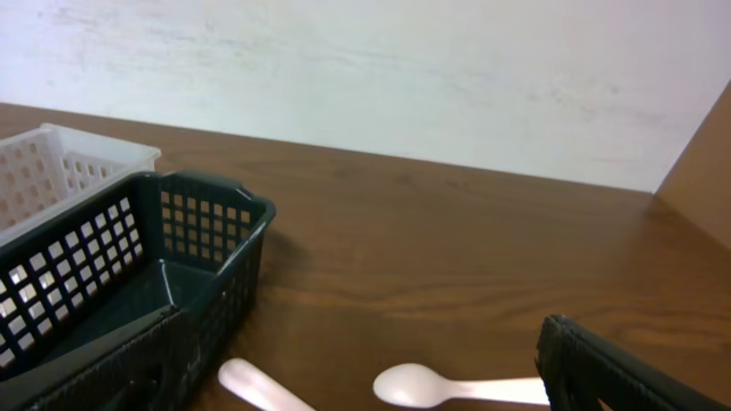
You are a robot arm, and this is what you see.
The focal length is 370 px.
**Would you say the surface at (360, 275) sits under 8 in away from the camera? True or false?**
false

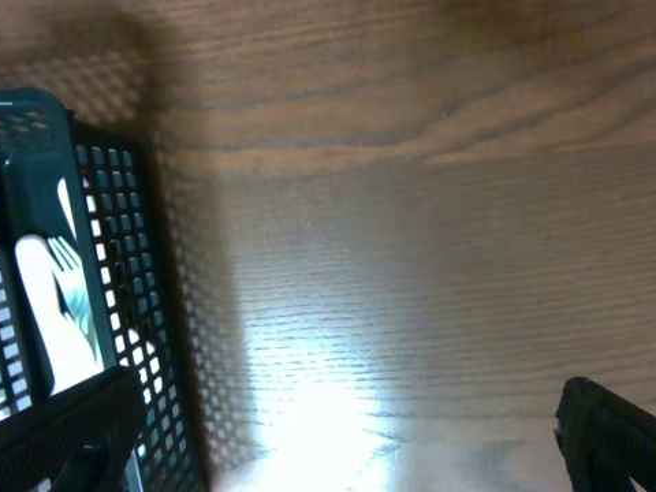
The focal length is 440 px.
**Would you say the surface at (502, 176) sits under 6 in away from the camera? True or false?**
false

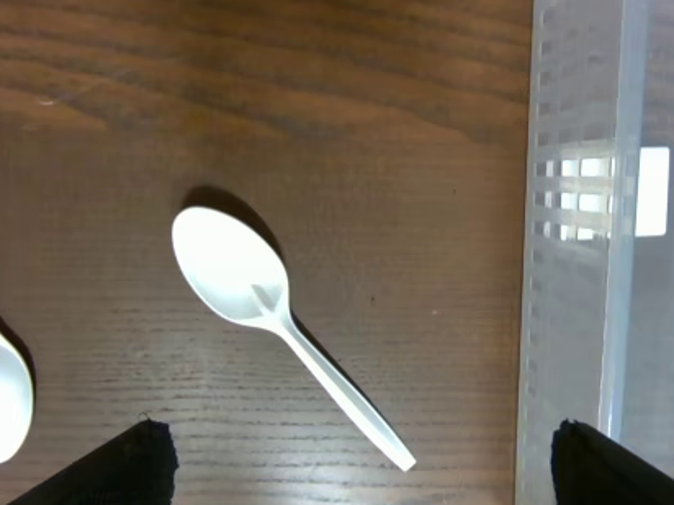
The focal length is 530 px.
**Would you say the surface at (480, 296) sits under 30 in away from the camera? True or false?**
true

